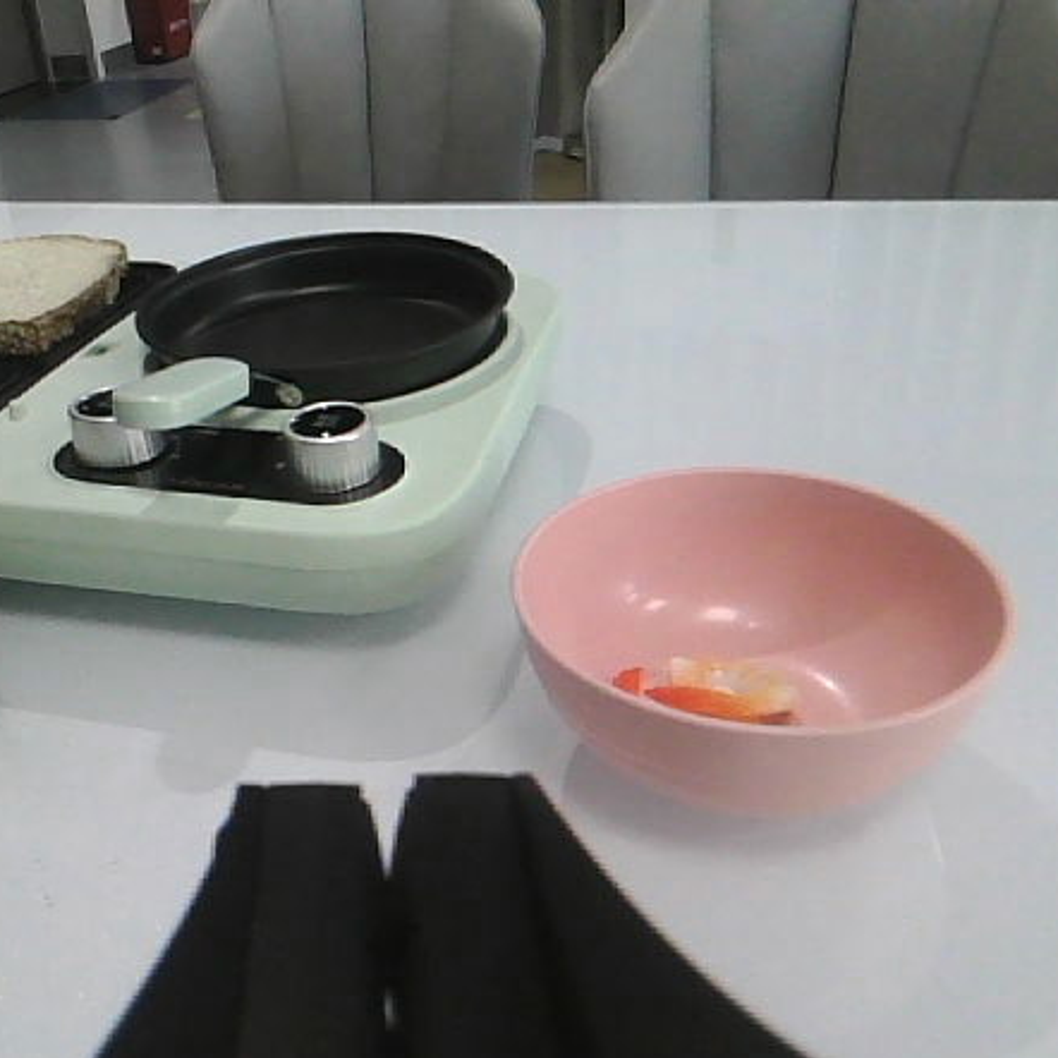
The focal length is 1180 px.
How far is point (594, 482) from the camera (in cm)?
51.1
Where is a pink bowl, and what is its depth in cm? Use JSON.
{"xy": [822, 580], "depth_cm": 37.8}
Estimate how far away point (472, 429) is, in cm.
43.2
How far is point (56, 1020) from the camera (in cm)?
30.0
